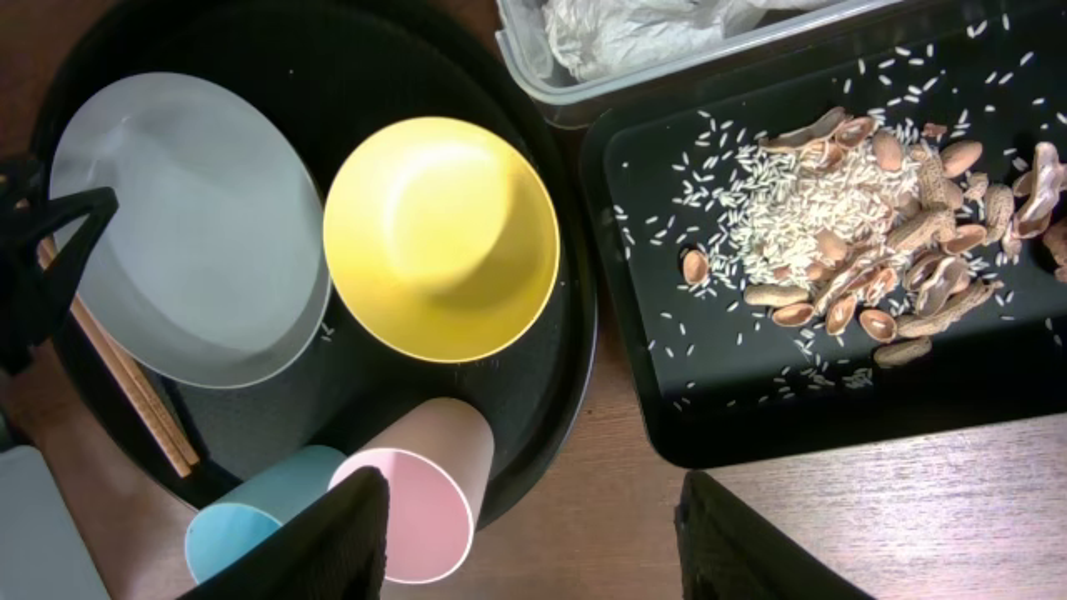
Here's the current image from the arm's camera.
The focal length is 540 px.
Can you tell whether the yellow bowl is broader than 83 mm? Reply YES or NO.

YES

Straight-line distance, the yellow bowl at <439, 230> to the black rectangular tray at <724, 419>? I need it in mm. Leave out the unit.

194

